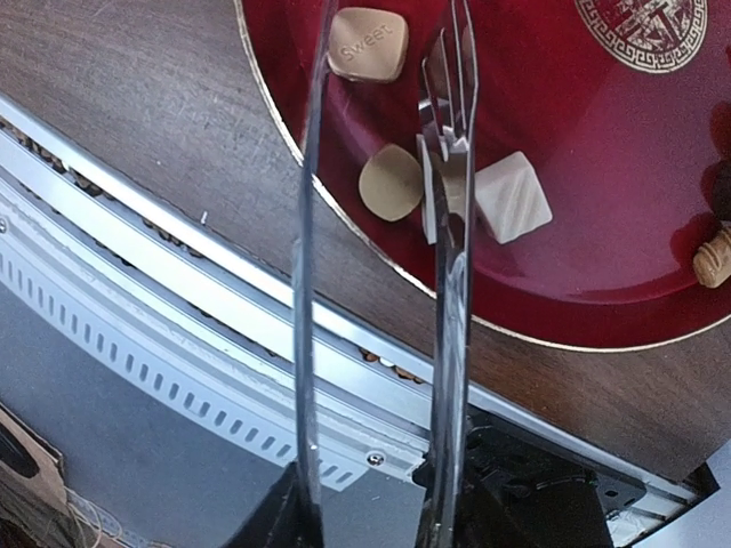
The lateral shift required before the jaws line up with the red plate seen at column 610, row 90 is 9.1 cm to the right.
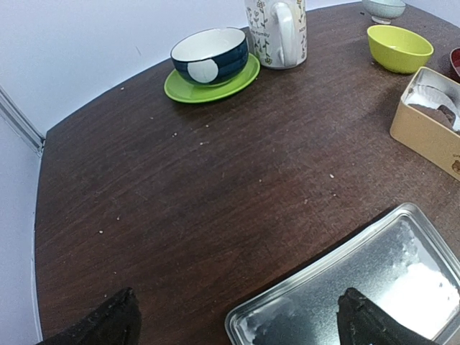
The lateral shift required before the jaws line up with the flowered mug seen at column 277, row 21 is 5.0 cm to the right.
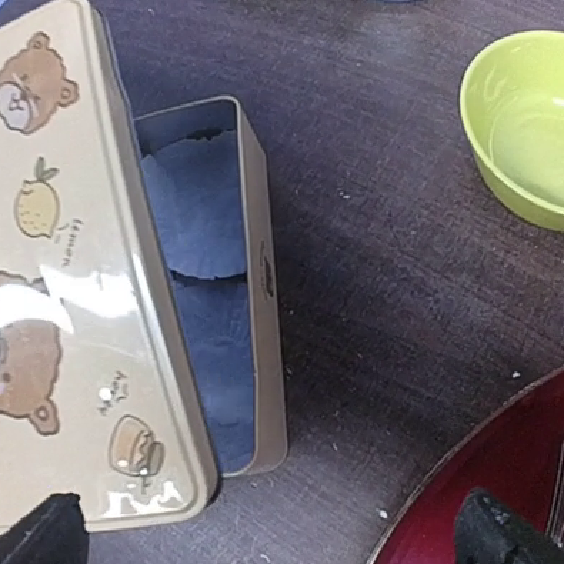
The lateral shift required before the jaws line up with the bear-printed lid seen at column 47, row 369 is 7.2 cm to the left.
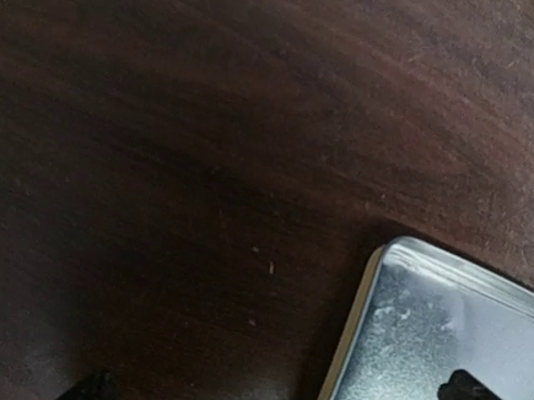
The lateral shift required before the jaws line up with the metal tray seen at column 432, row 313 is 6.4 cm to the right.
